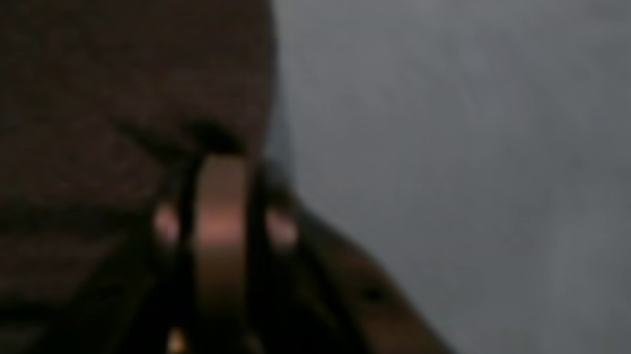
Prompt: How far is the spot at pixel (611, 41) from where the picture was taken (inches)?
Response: 7.7 in.

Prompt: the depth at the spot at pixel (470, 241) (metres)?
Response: 0.184 m.

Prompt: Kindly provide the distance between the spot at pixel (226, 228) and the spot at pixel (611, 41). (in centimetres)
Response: 14.6 cm.

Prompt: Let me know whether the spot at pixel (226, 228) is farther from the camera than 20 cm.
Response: No.

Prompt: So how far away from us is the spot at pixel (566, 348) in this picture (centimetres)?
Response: 17.4 cm.

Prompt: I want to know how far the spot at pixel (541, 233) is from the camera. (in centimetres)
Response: 18.3 cm.

